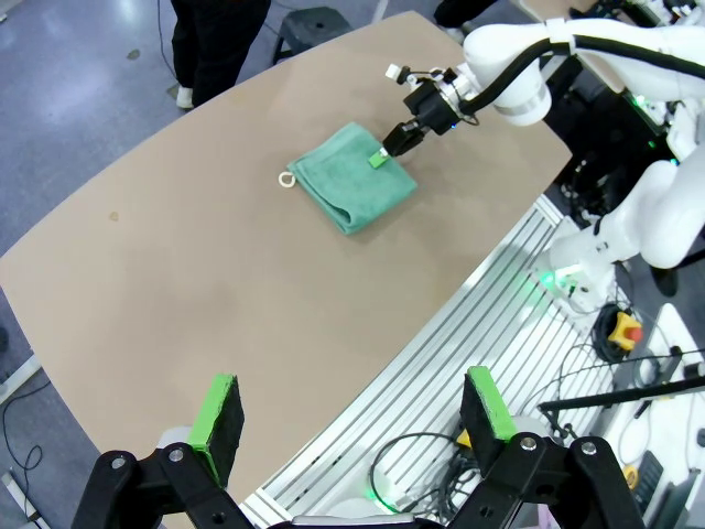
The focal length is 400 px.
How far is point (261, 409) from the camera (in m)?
0.572
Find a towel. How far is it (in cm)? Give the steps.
Pixel: (350, 180)
Opposite edges: (319, 207), (379, 151)
Apparent size = sqrt((379 - 319)^2 + (207 - 151)^2) = 82 px
Physical size: about 15.1 cm
Depth = focal length * physical size / apparent size = 400 * 15.1 / 82 = 73.7 cm
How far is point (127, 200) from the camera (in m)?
0.622
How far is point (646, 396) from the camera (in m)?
0.495
